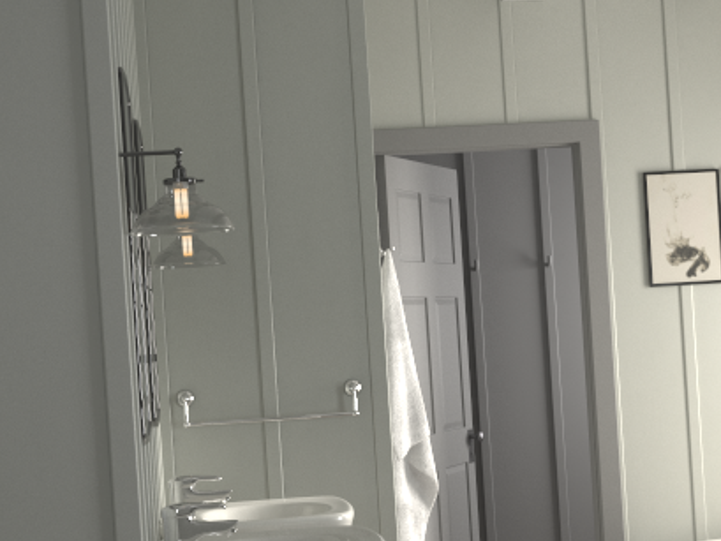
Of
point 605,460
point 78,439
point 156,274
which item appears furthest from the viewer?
point 605,460

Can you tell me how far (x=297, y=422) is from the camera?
5074 millimetres

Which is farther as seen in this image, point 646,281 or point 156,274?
point 646,281

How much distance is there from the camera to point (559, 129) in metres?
6.23

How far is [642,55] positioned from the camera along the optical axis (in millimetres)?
6306

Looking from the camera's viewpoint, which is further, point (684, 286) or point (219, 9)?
point (684, 286)

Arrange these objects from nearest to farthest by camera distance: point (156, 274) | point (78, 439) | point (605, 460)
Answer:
point (78, 439) < point (156, 274) < point (605, 460)

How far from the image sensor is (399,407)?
515 cm

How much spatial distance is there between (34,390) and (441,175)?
3.73 m

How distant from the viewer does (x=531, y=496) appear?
24.6ft

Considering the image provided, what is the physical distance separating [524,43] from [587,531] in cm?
255

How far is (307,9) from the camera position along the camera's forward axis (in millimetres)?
5143

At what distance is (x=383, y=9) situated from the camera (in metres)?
6.21

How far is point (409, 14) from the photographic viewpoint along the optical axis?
6221 millimetres

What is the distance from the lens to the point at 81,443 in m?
3.26

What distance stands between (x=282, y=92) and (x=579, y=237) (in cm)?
169

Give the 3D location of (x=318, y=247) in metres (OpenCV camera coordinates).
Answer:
(-0.14, -0.07, 5.11)

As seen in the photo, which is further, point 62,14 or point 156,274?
point 156,274

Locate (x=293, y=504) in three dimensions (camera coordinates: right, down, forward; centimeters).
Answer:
(-20, 72, 473)

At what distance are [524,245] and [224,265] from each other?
2769mm

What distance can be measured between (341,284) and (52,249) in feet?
6.31

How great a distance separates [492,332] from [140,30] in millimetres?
2985

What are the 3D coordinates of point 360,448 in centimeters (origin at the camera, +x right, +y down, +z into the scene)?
(0, 58, 509)
